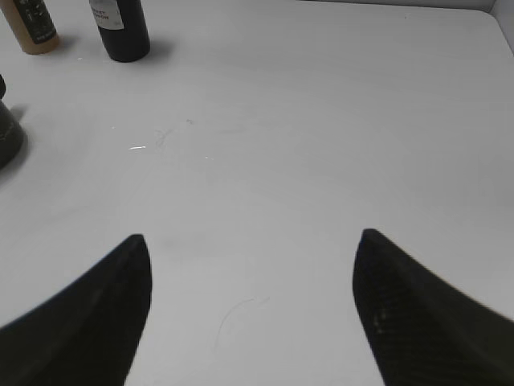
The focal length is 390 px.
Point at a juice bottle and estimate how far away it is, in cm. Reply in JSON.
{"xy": [31, 26], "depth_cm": 51.0}
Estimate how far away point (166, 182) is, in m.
0.40
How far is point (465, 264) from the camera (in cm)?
34.2
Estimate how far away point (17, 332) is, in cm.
7.1
